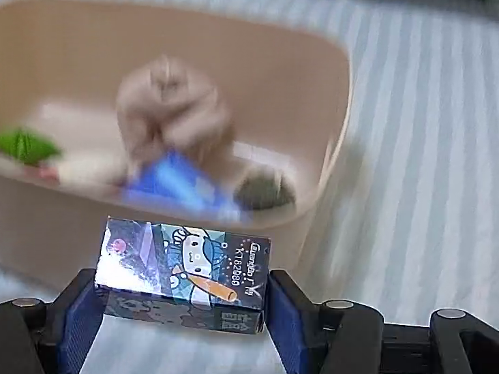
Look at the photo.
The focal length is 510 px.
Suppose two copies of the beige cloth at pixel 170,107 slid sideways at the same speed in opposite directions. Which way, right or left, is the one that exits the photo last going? right
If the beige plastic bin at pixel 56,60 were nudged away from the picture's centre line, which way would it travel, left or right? left
